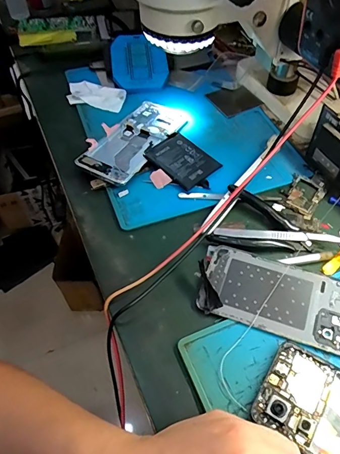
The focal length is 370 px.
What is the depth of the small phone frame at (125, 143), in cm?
48.4
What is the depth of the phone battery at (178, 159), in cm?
45.7
